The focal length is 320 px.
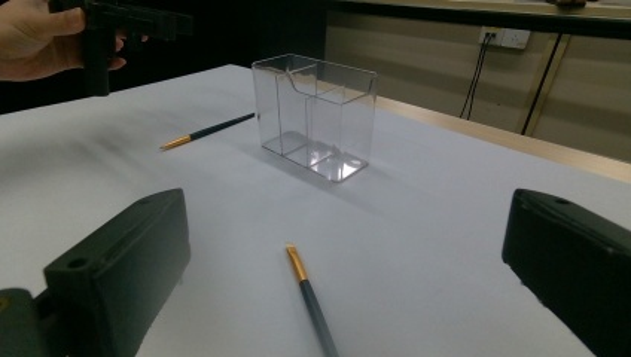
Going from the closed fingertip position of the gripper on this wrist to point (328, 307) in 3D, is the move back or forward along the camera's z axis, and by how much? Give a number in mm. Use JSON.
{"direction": "forward", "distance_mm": 97}

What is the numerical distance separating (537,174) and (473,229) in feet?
0.441

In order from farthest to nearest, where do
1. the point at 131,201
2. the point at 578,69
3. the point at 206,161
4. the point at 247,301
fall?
the point at 578,69, the point at 206,161, the point at 131,201, the point at 247,301

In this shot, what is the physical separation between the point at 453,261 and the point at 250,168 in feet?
0.725

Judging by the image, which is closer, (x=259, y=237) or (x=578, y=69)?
(x=259, y=237)

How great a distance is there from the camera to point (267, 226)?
27.7 cm

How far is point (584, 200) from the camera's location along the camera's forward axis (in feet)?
0.992

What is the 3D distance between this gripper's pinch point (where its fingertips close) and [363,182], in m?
0.223

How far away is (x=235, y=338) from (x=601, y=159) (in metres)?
0.484

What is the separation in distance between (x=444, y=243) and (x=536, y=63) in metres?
1.337

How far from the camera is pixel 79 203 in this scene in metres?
0.307

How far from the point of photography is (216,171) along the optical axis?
0.351 meters

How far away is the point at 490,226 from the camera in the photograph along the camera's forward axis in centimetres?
27.3

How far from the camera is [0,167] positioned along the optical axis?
36.2 centimetres

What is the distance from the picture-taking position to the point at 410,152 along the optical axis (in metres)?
0.385

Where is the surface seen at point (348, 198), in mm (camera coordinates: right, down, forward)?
(32, 20, 309)

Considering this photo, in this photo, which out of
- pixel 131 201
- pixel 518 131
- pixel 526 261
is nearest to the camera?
pixel 526 261

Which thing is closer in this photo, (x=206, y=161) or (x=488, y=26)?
(x=206, y=161)

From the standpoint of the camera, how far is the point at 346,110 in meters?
0.289

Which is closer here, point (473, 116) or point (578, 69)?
point (578, 69)

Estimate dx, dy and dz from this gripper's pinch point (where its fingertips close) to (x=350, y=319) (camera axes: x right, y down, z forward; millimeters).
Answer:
(13, 83, 90)

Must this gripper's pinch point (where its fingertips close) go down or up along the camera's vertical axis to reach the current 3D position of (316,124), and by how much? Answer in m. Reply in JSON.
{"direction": "up", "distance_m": 0.058}

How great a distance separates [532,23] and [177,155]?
1.045 m

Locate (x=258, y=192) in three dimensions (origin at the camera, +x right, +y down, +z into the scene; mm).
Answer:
(-56, 15, 319)

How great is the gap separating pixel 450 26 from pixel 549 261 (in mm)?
1538

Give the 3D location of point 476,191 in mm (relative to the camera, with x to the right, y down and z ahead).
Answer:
(159, 13, 316)

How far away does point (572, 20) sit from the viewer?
87.2 cm
